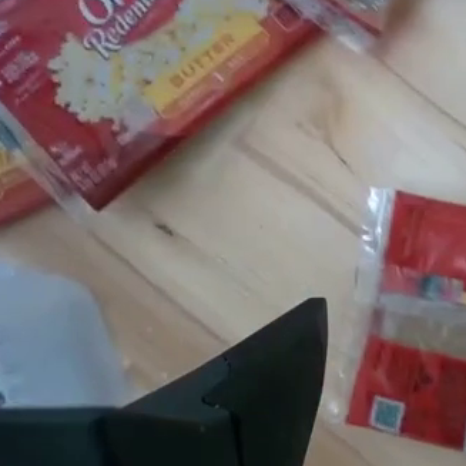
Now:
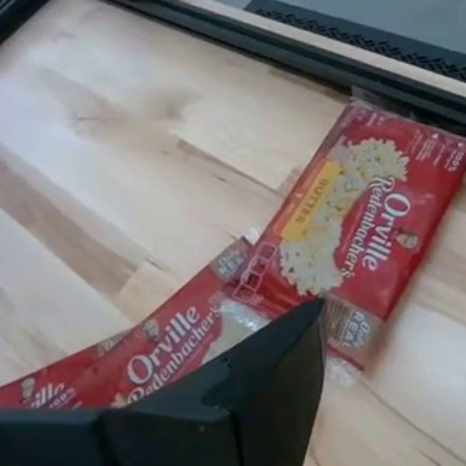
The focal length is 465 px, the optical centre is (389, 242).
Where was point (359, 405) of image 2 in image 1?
[375, 80]
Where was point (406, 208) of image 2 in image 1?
out of view
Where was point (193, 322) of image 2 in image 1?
out of view
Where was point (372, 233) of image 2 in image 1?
out of view
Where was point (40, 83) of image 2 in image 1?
out of view
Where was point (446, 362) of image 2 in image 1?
out of view
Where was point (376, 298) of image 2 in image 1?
out of view
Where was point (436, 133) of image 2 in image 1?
out of view
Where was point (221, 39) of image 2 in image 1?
out of view
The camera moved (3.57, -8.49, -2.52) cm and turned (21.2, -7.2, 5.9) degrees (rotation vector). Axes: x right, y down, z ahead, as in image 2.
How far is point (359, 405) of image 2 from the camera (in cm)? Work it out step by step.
Same point in image 1: (375, 80)
Lens distortion: small
With the camera's turn undone = (375, 80) rotated by (-21.2, 7.2, -5.9) degrees = (426, 257)
Parallax in y = 257 - 405 = -148 px
Pixels from centre = 257 - 242 = 15 px
Depth = (focal length * move down - pixels from centre * move ahead) / parallax = (465 * (-8.49) - 15 * (-2.52)) / (-148) = (-3947.85 - (-37.8)) / (-148) = -3910.05 / (-148) = 26.4 cm
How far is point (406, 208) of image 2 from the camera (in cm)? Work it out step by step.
Same point in image 1: out of view, so can't triangulate
Depth by eye: about 29.8 cm
